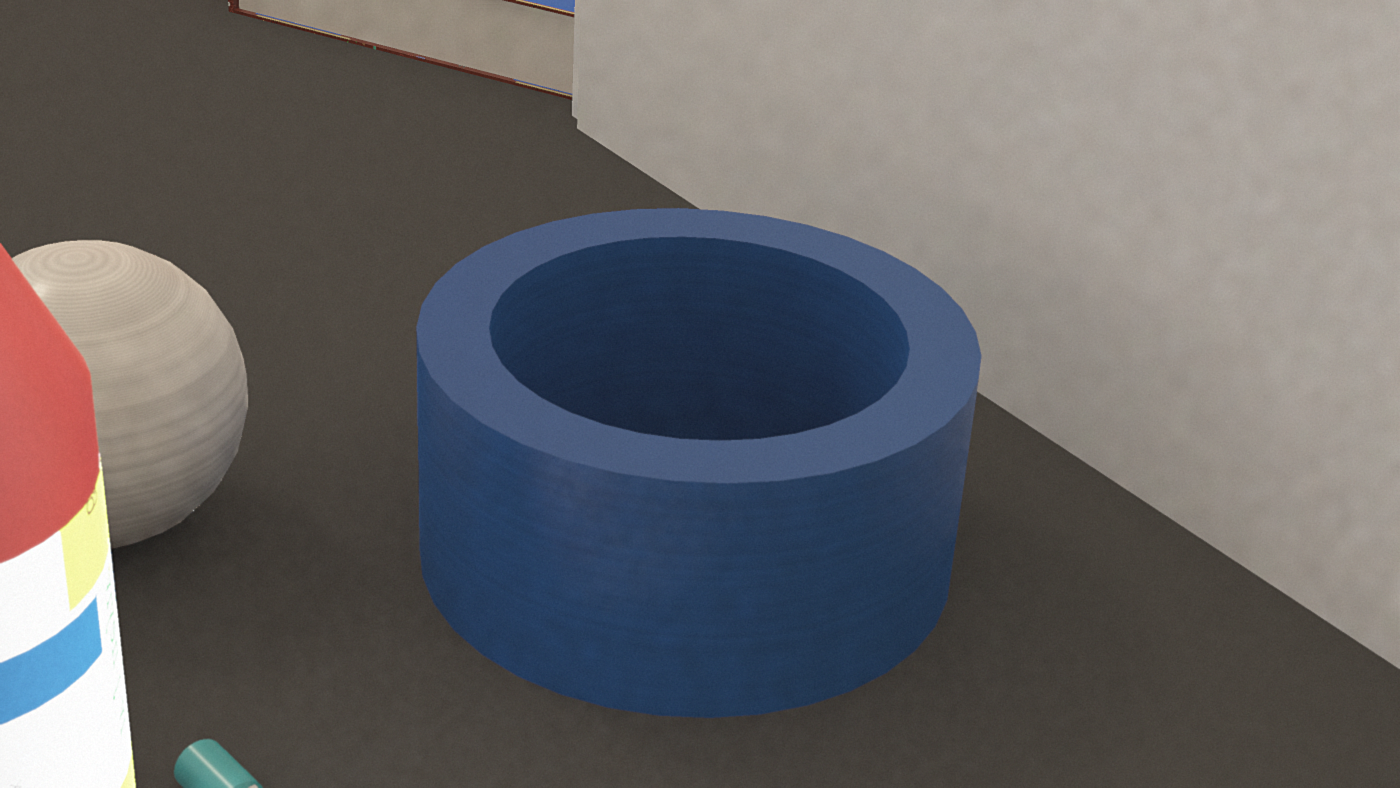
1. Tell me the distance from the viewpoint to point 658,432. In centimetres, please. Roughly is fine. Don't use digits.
forty-three centimetres
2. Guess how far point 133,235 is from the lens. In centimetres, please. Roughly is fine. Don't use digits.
fifty centimetres
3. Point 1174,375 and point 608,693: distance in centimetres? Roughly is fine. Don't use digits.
thirteen centimetres
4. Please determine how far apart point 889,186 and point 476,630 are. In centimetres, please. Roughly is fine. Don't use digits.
sixteen centimetres
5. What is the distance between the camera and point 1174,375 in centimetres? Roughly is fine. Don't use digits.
forty-one centimetres
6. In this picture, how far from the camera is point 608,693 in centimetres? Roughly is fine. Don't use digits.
thirty-six centimetres
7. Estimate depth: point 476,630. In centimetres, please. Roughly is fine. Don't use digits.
thirty-seven centimetres
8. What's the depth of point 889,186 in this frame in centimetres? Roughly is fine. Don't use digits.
forty-seven centimetres
